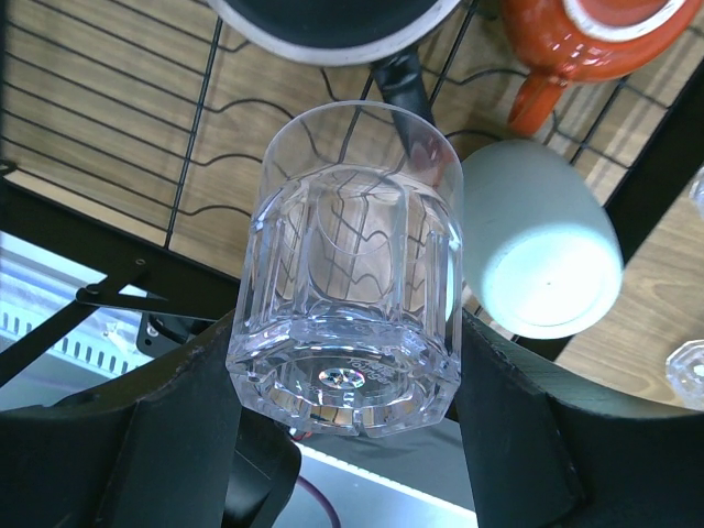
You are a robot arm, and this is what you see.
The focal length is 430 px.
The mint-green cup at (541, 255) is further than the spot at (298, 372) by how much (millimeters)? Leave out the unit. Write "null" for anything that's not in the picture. 50
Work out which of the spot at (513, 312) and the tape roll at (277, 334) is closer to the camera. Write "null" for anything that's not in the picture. null
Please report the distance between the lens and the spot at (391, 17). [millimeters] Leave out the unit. 128
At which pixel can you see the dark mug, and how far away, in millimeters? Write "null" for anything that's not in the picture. (330, 20), 128 mm
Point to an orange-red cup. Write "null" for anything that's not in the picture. (583, 39)
